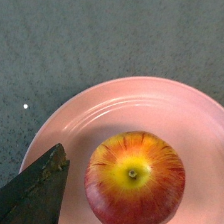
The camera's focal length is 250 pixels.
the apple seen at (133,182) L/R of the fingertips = left
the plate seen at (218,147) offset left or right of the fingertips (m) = right by 0.06
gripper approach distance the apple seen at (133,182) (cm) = 3
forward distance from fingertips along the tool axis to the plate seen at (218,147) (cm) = 10
